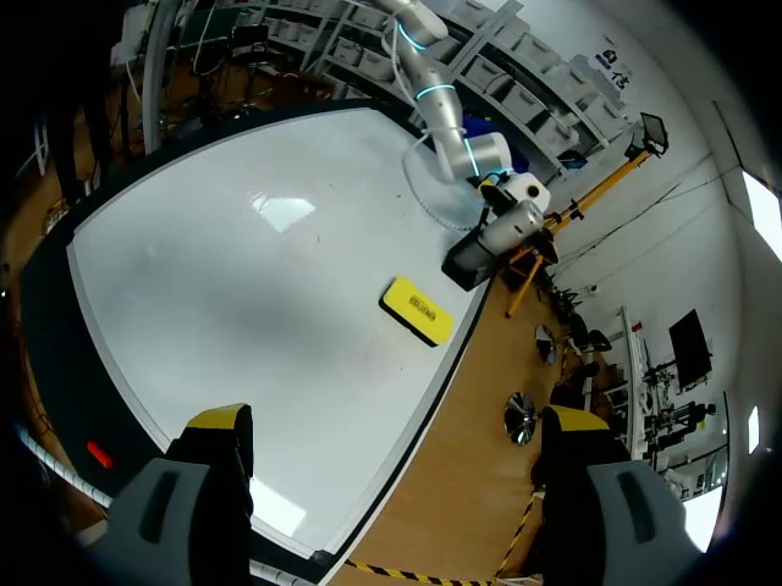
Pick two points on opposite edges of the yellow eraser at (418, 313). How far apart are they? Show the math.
Physical size ~ 11.6 cm
Endpoints: (387, 286), (448, 338)
Apparent size = sqrt((448 - 387)**2 + (338 - 286)**2) = 80 px
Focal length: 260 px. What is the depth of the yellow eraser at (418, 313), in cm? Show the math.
Depth = focal length * physical size / apparent size = 260 * 11.6 / 80 = 37.7 cm
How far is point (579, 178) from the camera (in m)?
1.626
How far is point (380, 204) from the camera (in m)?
0.459
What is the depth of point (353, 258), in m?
0.375
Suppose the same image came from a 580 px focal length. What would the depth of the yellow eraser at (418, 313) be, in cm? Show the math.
Depth = focal length * physical size / apparent size = 580 * 11.6 / 80 = 84.1 cm
